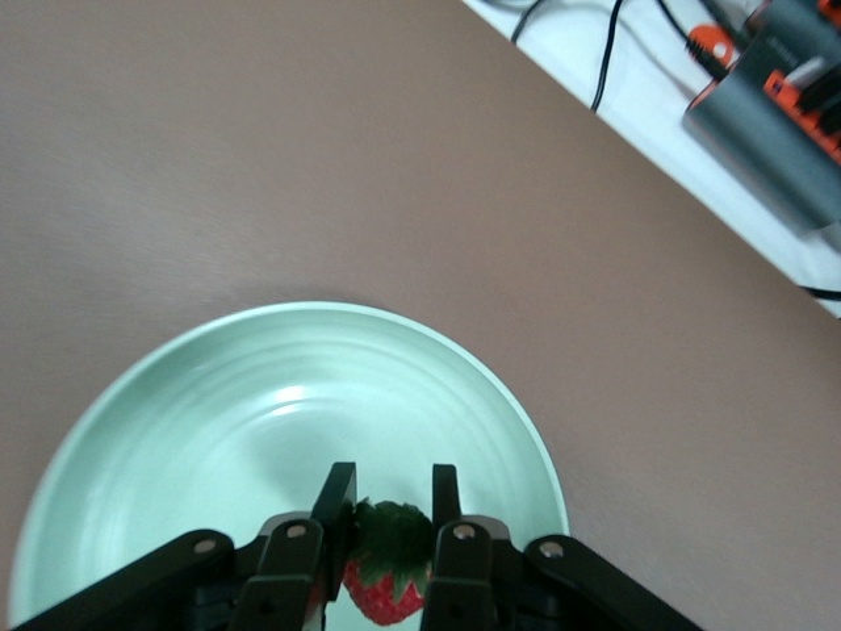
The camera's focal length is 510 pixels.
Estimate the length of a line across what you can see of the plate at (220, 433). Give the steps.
Physical span: about 17.6 cm
Edges: (40, 481), (521, 406)
Apparent span = sqrt((521 - 40)^2 + (481 - 406)^2) = 487 px
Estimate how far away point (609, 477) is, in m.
0.236
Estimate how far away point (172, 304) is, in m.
0.216
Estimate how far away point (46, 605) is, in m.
0.178
